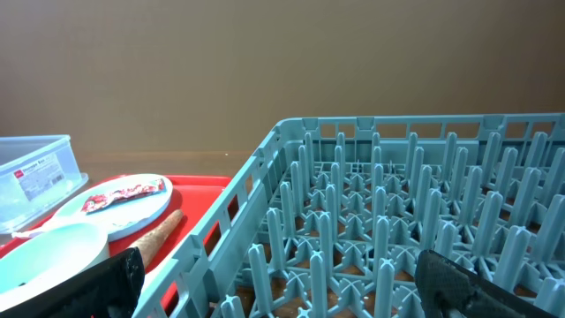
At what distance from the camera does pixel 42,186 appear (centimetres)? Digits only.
50.7

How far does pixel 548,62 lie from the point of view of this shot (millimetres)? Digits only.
500

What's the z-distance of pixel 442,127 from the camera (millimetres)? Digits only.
456

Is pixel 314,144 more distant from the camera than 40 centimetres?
Yes

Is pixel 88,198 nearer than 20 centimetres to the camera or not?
No

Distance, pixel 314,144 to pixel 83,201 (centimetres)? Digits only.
42.2

